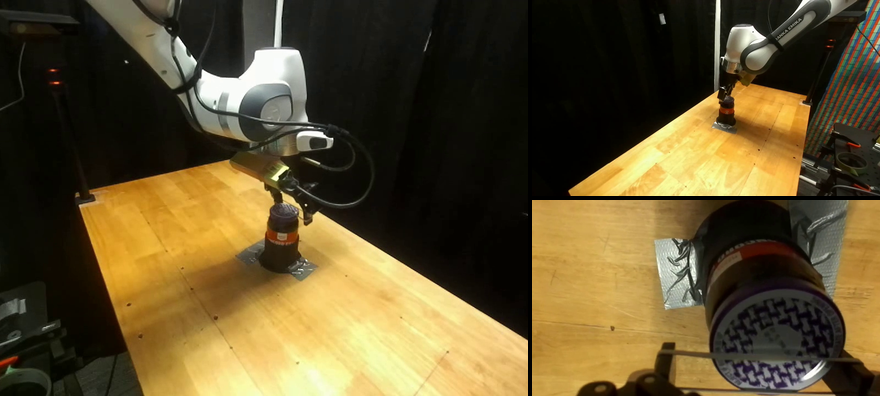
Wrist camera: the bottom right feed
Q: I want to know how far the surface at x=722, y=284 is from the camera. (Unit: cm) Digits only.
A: 15.1
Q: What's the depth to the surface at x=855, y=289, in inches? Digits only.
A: 10.3
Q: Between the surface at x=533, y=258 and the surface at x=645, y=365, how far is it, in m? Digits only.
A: 0.156
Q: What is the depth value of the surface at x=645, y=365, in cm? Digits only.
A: 30.8
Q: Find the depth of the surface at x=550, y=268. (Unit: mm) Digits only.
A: 263
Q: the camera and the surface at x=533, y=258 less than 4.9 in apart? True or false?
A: False
